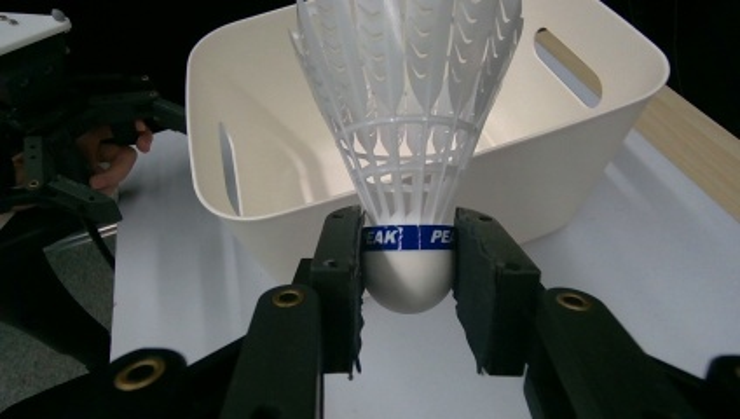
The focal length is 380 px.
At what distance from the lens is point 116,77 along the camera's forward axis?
11.63 inches

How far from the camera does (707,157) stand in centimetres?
32.7

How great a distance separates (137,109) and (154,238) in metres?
0.123

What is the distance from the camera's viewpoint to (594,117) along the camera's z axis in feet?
0.631

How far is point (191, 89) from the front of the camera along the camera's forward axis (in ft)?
0.777

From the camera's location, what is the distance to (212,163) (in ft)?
0.724

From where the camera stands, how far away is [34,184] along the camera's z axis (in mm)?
237

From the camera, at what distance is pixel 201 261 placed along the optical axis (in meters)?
0.336

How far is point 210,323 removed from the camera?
0.992 feet

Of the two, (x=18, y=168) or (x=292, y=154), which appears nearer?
(x=18, y=168)

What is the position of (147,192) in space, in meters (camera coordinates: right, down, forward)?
(-0.227, -0.018, 0.387)

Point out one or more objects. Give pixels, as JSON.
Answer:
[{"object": "shuttlecock", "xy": [411, 157]}]

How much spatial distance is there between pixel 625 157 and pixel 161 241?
0.438 metres

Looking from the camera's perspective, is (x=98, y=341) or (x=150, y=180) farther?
(x=98, y=341)

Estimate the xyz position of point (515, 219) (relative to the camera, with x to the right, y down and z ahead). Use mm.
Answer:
(101, 6, 260)

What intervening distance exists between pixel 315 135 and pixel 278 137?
37mm

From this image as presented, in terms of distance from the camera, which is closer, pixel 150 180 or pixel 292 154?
pixel 292 154

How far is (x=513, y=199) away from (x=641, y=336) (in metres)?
0.143
